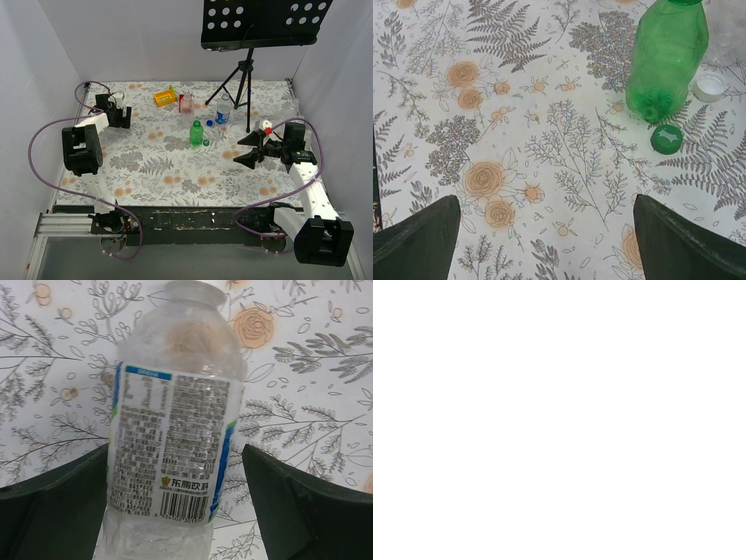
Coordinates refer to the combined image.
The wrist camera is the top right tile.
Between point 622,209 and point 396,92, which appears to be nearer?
point 622,209

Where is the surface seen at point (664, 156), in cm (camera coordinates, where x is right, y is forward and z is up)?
(10.5, 35.6, -1.7)

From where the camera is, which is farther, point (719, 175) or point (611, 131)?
point (611, 131)

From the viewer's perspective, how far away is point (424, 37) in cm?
46.8

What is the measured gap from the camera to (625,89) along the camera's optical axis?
1.320 feet

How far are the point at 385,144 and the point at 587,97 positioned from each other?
0.232 metres

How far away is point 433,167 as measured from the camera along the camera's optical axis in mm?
367

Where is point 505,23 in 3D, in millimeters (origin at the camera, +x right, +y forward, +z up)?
(-71, 469, 153)

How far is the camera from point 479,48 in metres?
0.450

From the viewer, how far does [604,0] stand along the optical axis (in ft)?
1.570

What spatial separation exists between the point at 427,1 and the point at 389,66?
12.3cm

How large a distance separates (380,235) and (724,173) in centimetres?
32.5

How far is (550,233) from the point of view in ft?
1.062

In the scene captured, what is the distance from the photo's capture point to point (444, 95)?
414 mm

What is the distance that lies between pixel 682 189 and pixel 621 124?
0.300ft

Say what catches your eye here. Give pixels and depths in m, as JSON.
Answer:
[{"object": "green cap", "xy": [666, 138], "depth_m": 0.353}, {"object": "white cap", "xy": [709, 86], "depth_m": 0.385}, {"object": "capless green bottle", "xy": [670, 48], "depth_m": 0.286}, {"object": "floral table", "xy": [532, 119], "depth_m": 0.389}]

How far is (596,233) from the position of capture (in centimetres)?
32.1

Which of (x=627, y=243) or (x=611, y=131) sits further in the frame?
(x=611, y=131)
